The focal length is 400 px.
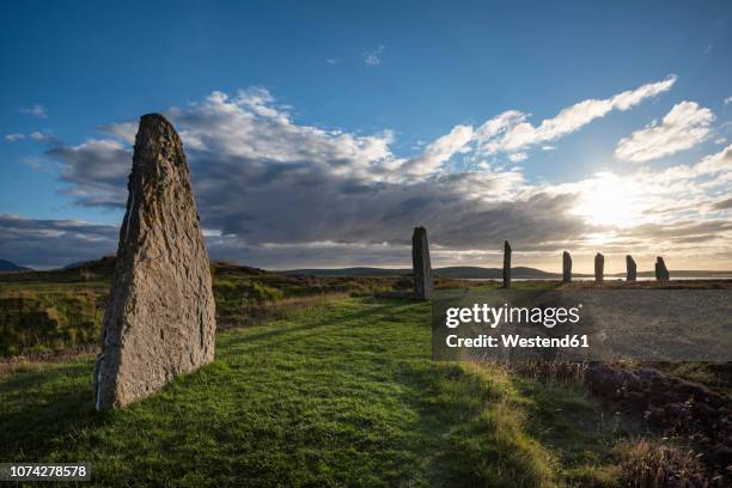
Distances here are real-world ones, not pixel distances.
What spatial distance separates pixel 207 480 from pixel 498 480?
4064mm

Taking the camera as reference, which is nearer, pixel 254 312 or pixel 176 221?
pixel 176 221

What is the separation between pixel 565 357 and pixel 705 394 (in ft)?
12.6

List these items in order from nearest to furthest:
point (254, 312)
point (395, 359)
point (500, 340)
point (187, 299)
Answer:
point (187, 299) → point (395, 359) → point (500, 340) → point (254, 312)

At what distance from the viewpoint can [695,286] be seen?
1144 inches

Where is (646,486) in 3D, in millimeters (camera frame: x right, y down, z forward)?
(4349, 3755, 6191)

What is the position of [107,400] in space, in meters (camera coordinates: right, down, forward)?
(-4.67, 2.82, 7.21)

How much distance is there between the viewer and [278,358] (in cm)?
1099

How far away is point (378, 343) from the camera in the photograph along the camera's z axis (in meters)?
13.3

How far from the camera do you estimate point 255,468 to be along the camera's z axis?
226 inches

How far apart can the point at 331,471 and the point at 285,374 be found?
4008 millimetres

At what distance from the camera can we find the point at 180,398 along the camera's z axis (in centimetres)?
784

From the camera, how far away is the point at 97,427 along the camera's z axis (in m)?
6.73

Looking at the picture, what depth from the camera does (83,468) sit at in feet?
18.9

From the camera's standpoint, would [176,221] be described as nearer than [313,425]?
No

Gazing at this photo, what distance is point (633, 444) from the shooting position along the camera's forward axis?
292 inches

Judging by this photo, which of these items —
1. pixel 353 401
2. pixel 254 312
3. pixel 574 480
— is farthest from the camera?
pixel 254 312

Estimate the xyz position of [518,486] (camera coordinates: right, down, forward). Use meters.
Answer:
(2.16, 3.42, 5.64)

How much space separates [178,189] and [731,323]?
22.2 meters

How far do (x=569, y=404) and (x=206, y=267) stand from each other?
9378mm

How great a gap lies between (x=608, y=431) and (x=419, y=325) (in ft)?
31.1

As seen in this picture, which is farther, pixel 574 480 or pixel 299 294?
pixel 299 294

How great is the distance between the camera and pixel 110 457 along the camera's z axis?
5977mm
